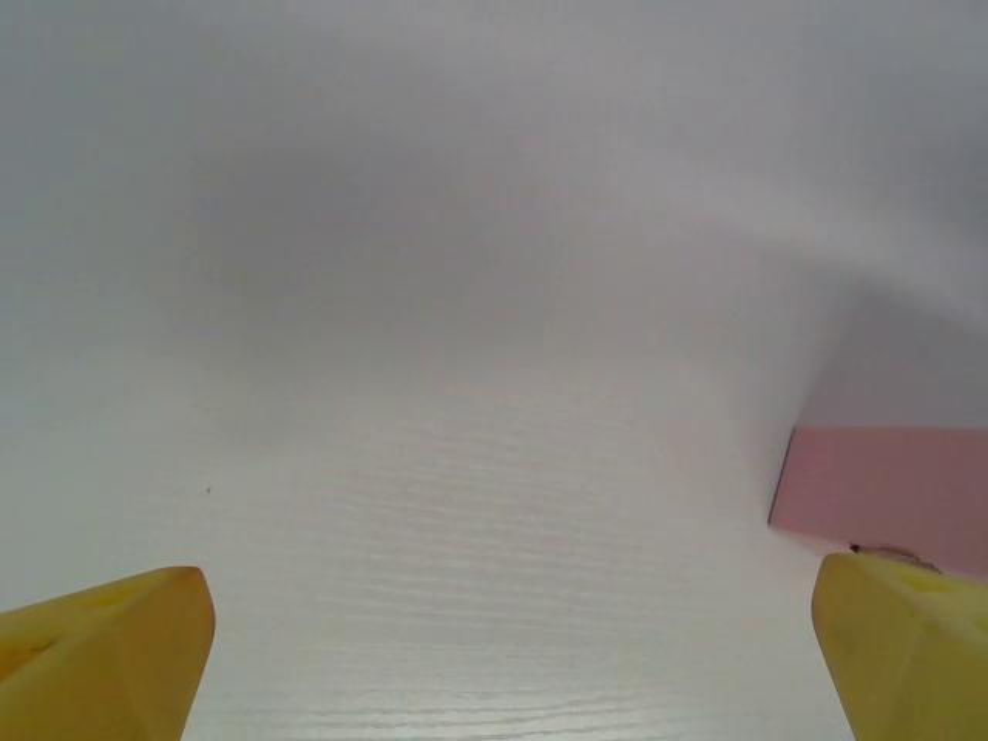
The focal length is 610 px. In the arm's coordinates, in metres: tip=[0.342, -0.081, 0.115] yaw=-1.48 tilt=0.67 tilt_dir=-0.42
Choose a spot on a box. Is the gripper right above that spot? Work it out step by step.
Box: pixel (888, 479)
Going straight down, the gripper lands at: (385, 518)
Offset right in the image ≈ 0.153 m
Offset up in the image ≈ 0.010 m
Image right, in the arm's axes = (cos(yaw), sin(yaw)) = (cos(-1.48), sin(-1.48)) = (0.091, -0.996)
Image up, in the arm's axes = (-sin(yaw), cos(yaw)) = (0.996, 0.091)
Move = offset right · image right + offset up · image up = 0.153 · (0.091, -0.996) + 0.010 · (0.996, 0.091) = (0.024, -0.151) m
New position = tip + move = (0.342, -0.081) + (0.024, -0.151) = (0.366, -0.232) m
Length of the move = √(0.024² + (-0.151)²) = 0.153 m
Lined up (within 0.02 m)? 0.153 ≥ 0.02, so no
